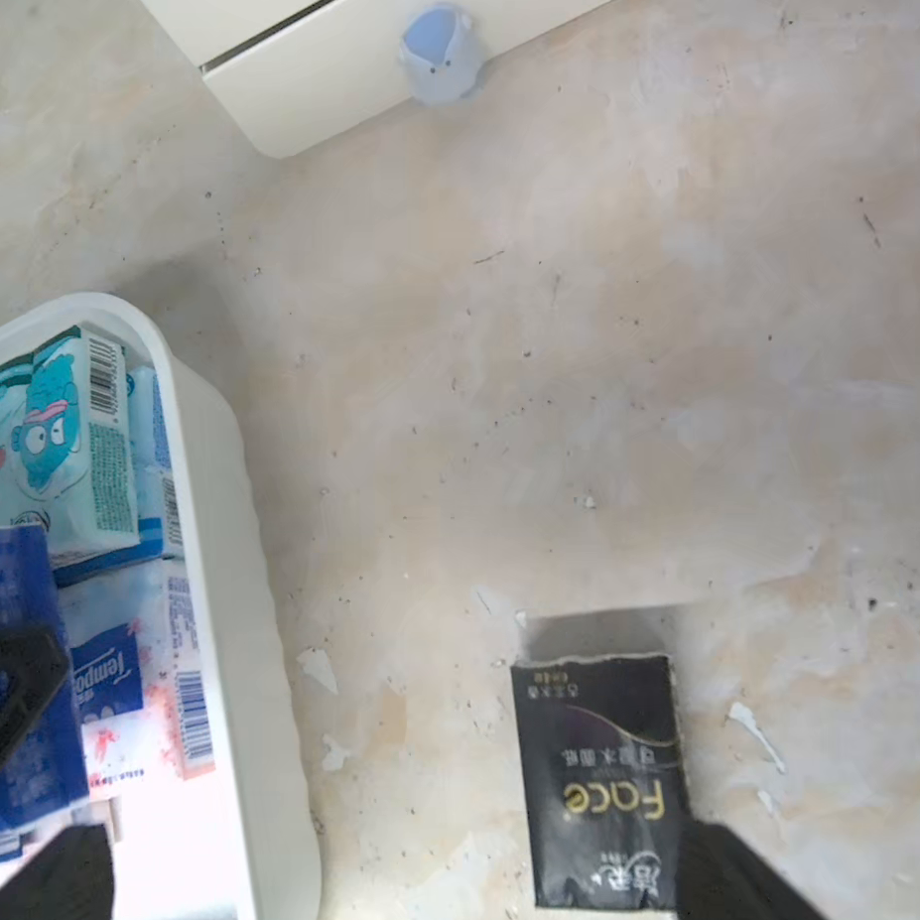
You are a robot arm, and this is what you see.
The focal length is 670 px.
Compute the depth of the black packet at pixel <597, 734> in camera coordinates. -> Approx. 7.5 in
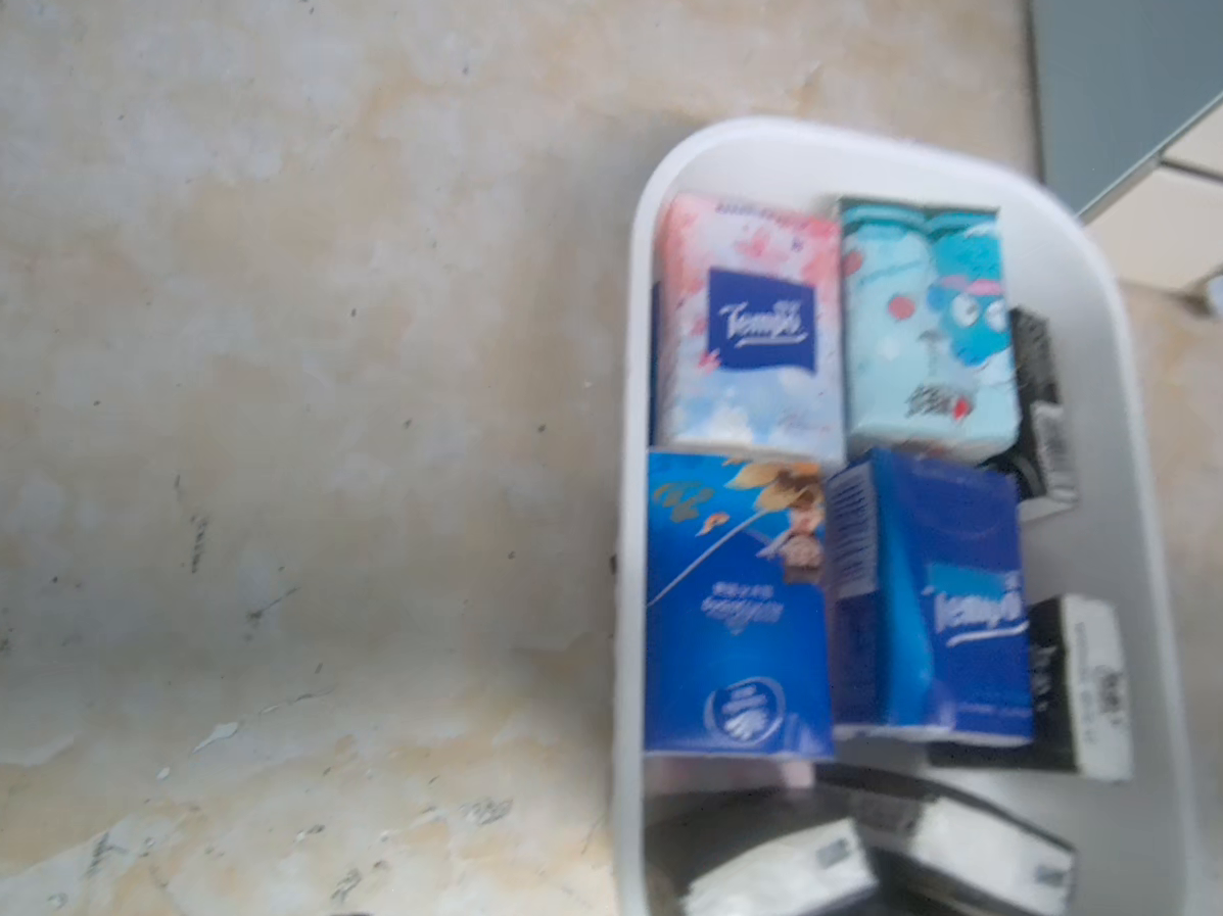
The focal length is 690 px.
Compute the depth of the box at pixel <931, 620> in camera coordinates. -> Approx. 7.2 in
